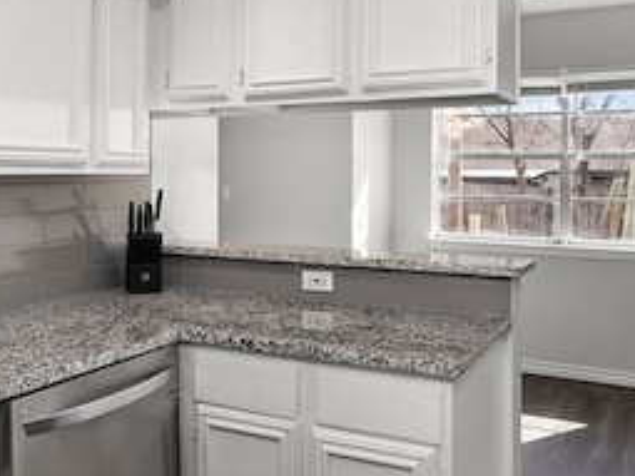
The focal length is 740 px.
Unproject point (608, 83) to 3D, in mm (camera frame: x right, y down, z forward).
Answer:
(1918, -1053, 5048)

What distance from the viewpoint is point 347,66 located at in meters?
2.44

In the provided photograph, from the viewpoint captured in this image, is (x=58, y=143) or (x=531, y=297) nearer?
(x=58, y=143)

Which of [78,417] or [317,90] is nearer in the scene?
[78,417]

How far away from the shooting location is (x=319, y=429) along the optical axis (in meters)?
2.07

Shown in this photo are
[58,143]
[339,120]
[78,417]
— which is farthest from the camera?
[339,120]

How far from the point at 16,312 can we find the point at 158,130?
96 centimetres

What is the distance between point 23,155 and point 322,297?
1153mm

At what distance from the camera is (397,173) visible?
18.7 feet

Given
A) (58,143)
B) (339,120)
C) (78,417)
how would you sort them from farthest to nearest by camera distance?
(339,120)
(58,143)
(78,417)

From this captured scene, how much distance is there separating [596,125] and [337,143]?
1737 mm

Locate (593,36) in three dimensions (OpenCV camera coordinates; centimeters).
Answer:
(183, -137, 501)

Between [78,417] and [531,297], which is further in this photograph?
[531,297]

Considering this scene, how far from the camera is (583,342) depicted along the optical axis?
5.22 meters

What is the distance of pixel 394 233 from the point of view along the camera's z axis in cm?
573

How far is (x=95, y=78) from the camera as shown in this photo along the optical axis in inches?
95.7

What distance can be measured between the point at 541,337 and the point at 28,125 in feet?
13.4

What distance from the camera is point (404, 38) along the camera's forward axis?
2.34 meters

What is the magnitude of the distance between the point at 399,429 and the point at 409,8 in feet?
4.11

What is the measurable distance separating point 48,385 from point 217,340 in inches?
21.0

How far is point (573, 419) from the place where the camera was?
447 centimetres

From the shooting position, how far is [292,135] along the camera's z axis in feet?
17.4

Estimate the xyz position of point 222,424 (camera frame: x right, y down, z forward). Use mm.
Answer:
(-281, 521, 2204)
